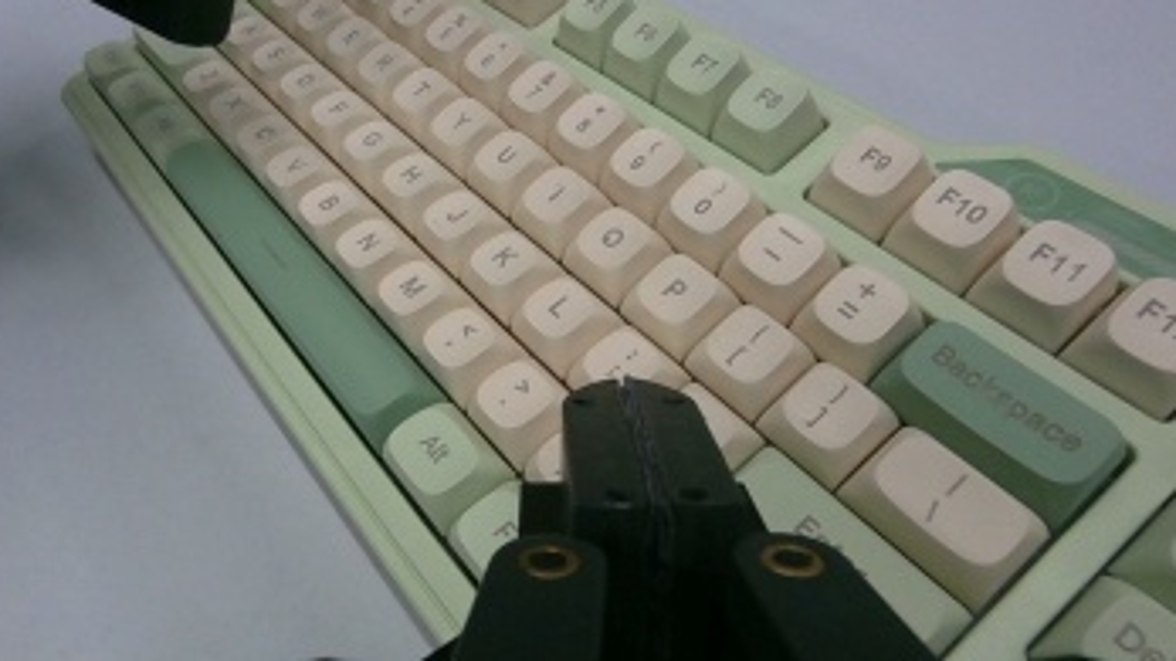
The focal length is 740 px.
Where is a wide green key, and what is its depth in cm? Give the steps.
Location: (1042, 442)
Endpoints: (970, 460), (1032, 375)
Span in the image = sqrt((1032 - 970)^2 + (460 - 375)^2) = 105 px
Physical span ≈ 1.7 cm
Distance = focal length * physical span / span in the image = 740 * 1.7 / 105 = 12.0 cm
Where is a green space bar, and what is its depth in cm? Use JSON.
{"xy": [381, 388], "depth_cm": 15.0}
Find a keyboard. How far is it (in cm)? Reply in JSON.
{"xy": [496, 198], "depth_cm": 17.3}
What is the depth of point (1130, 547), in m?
0.113
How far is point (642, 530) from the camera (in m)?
0.071
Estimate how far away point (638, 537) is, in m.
0.071
